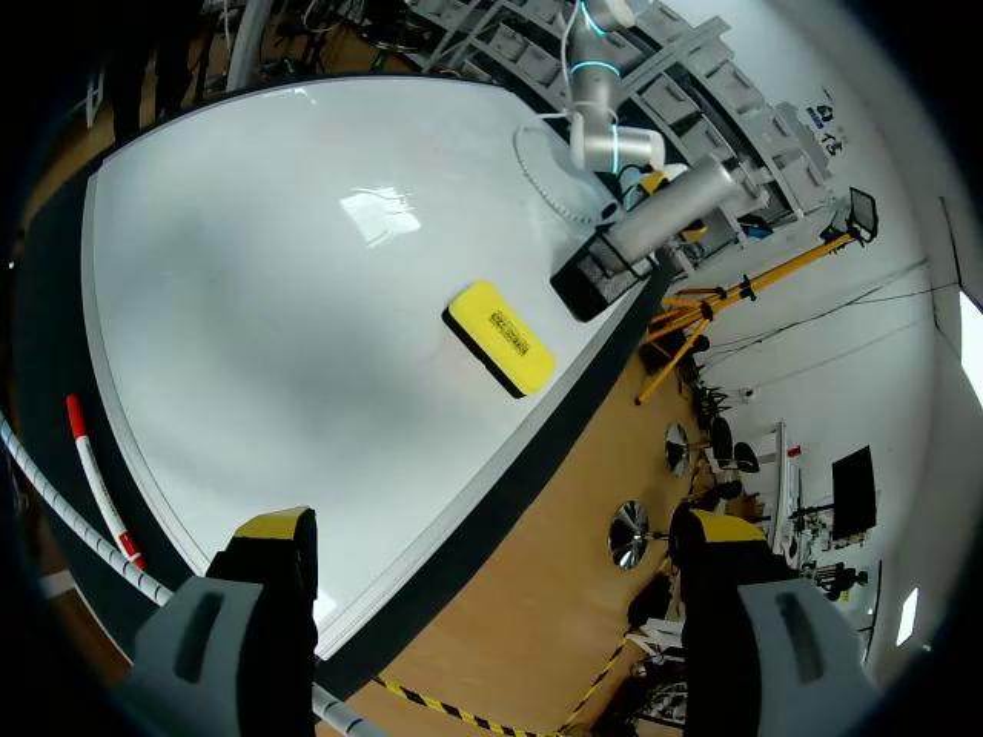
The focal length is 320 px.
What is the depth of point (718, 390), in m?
2.422
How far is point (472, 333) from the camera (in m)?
0.268
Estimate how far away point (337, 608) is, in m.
0.162
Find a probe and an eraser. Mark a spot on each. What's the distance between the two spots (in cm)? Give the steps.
Probe: at (668, 208), depth ~ 25.4 cm
Eraser: at (501, 338), depth ~ 28.1 cm
Gap in the image plane ~ 21.0 cm
Depth gap = 28.1 - 25.4 = 2.7 cm
Total distance = sqrt(gap in the image plane**2 + depth gap**2) = sqrt(21.0**2 + 2.7**2) = 21.2 cm
